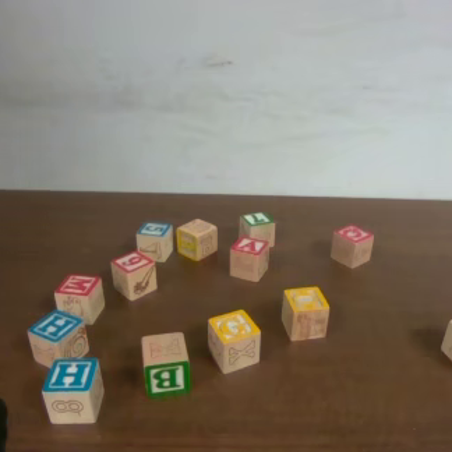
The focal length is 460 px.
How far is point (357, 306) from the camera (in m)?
0.410
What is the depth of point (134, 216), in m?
0.564
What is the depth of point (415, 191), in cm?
61.6
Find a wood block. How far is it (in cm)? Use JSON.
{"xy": [233, 332], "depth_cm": 33.0}
